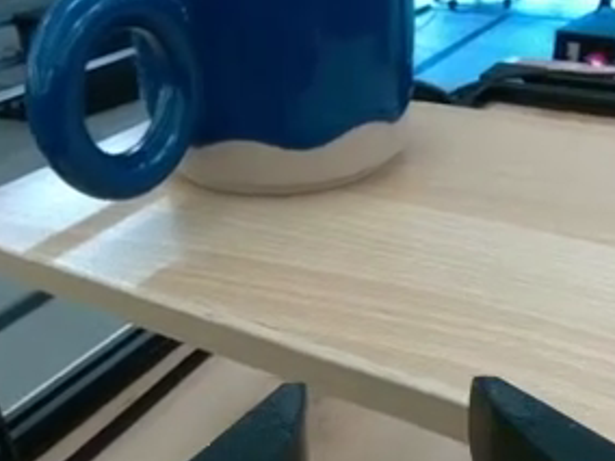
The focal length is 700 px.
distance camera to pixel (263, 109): 24cm
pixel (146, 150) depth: 24cm
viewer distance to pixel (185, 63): 23cm
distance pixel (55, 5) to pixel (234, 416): 24cm
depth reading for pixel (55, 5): 21cm
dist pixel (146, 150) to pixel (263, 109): 4cm
